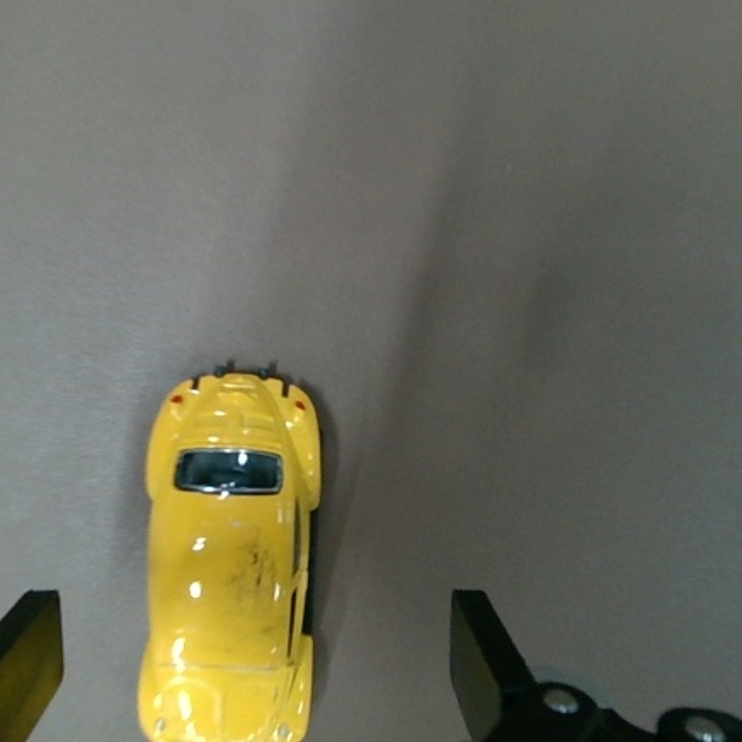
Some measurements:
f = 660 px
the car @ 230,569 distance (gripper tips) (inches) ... 0.4
